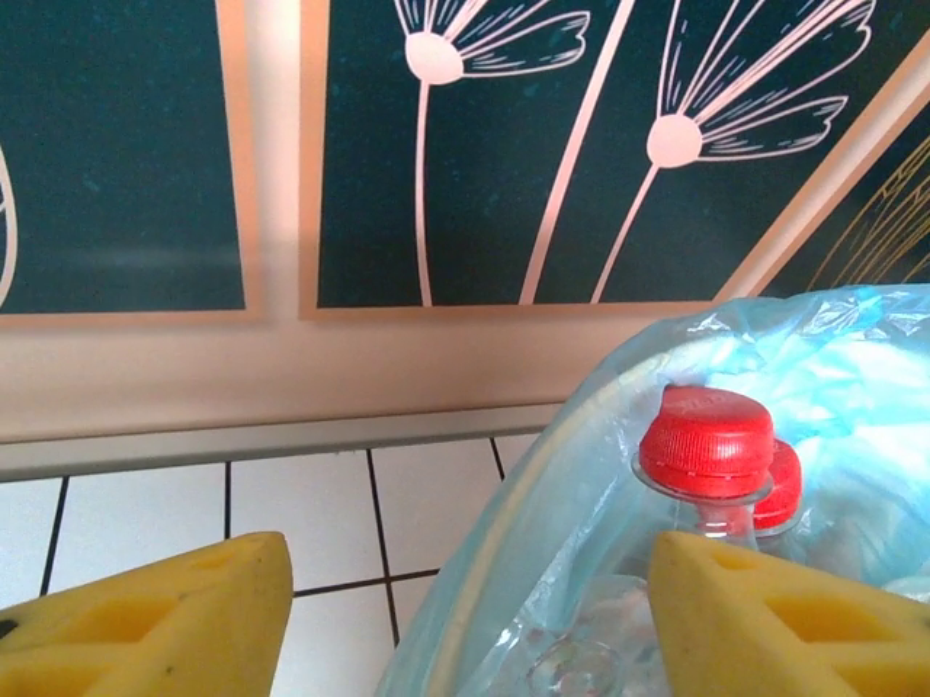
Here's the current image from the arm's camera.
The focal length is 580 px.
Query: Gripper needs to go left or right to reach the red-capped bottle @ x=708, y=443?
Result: Right
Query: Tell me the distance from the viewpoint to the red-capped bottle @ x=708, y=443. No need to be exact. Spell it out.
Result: One hundred twenty-six millimetres
